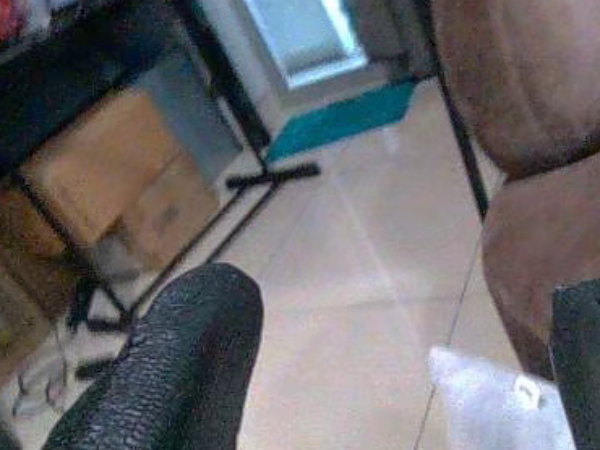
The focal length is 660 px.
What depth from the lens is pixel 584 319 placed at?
0.087 m

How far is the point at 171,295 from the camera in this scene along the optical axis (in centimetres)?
8.8

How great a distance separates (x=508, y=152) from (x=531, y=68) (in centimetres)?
9.7

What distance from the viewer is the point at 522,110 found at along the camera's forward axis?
668 millimetres

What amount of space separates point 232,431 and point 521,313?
0.543 m

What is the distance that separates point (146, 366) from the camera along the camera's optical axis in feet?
0.229

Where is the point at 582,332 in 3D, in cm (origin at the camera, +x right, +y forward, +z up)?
(3.9, 8.7, -1.5)

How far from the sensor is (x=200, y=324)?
7.8 cm

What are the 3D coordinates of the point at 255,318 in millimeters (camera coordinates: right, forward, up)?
(-6, 100, -14)

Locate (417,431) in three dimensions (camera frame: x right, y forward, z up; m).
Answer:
(0.184, 0.996, -0.322)

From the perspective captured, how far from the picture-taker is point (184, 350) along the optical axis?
2.88 inches

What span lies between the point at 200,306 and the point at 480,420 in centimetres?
44.1

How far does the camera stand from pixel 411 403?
1.051 metres

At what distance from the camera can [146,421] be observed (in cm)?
6.3

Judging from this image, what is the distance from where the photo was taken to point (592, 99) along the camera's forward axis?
0.667 metres

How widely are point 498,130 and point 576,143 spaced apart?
0.275 ft
